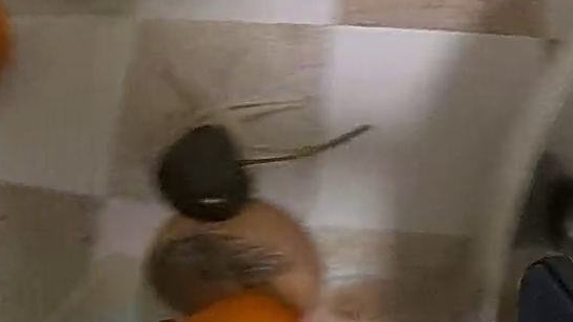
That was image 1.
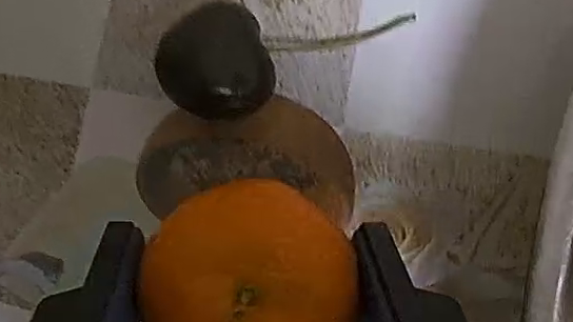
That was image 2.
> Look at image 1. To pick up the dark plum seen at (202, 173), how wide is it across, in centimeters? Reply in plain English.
I'd estimate 2.4 cm.
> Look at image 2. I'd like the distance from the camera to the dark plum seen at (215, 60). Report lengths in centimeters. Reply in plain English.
Roughly 14.3 cm.
